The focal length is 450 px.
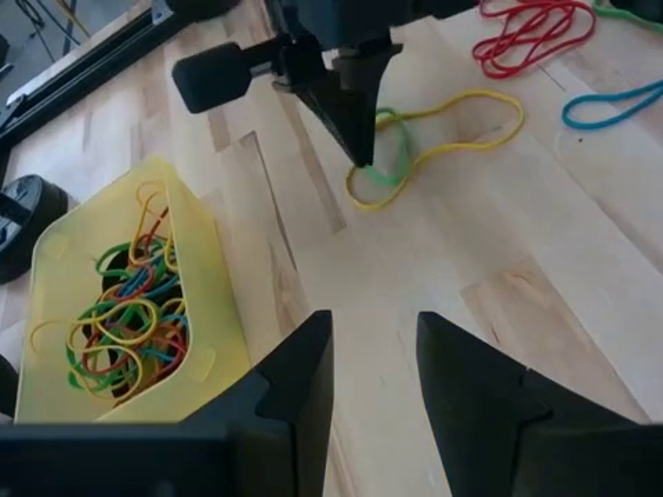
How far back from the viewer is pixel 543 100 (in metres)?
0.288

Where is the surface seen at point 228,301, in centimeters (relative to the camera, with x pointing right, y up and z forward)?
(-7.0, -3.6, 30.6)

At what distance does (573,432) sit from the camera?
4.8cm

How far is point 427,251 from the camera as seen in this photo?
270mm

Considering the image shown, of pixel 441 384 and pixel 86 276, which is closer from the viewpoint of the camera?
pixel 441 384

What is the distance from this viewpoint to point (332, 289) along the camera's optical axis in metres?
0.287

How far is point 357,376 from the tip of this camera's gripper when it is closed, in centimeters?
15.1

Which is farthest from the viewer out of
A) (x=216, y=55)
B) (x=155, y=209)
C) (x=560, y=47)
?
(x=155, y=209)

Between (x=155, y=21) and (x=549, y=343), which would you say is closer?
(x=549, y=343)

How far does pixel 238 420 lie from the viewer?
0.058 m

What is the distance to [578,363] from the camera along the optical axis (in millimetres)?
207

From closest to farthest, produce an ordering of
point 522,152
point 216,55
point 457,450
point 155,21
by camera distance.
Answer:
point 457,450
point 216,55
point 522,152
point 155,21

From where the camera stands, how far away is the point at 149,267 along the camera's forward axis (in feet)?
1.091

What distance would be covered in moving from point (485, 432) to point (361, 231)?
0.235 meters

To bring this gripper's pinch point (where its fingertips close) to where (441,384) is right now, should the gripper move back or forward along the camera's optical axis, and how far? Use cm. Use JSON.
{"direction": "back", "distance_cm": 2.3}

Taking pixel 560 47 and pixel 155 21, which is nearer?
pixel 560 47

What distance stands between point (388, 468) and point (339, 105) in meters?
0.207

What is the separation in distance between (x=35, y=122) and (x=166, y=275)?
46.5cm

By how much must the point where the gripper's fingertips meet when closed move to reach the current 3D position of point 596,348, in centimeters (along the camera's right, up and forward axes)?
(11.3, -2.7, 9.7)

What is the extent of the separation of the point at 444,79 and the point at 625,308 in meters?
0.209

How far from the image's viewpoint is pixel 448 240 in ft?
0.880

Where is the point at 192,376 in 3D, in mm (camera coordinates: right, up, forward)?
(-71, -66, 230)

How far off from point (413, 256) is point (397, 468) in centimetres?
11.9

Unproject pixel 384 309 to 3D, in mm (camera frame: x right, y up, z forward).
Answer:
(32, -36, 264)

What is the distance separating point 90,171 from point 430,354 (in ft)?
1.691

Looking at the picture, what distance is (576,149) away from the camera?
26.1 cm

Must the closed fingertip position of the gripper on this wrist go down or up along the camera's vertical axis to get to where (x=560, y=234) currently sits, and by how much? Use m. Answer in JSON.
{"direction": "up", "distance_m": 0.028}
